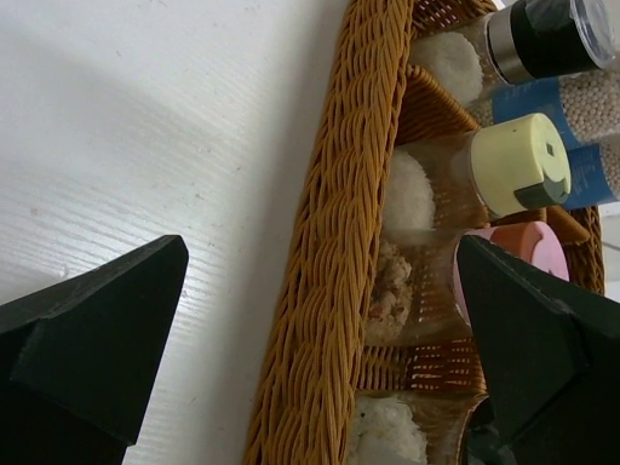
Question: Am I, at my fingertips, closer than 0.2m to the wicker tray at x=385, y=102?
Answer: yes

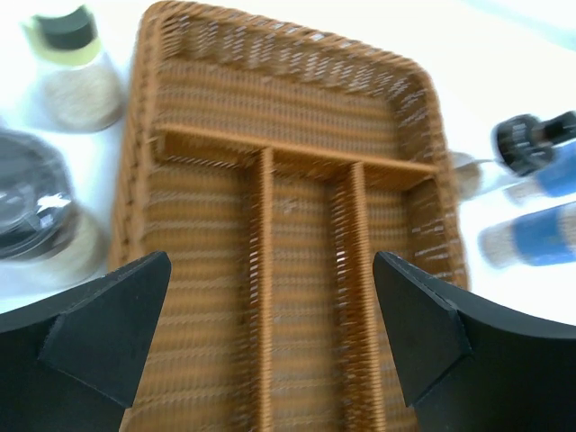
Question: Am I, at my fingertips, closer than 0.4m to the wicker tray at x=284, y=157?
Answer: yes

